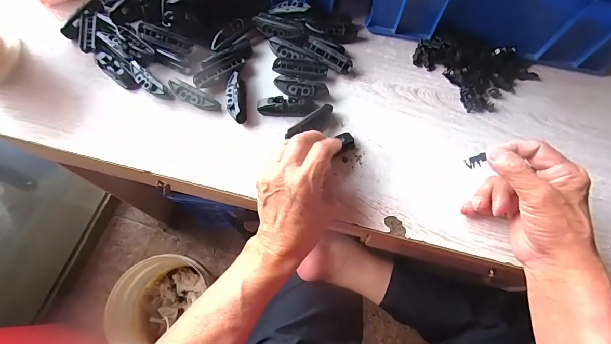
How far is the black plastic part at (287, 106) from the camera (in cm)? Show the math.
Edge pixels: (257, 105), (318, 106)
Actual span: about 7.8 cm
Span in the image = sqrt((318 - 257)^2 + (106 - 105)^2) = 61 px
Focal length: about 320 px
Depth = focal length * actual span / span in the image = 320 * 7.8 / 61 = 40.9 cm
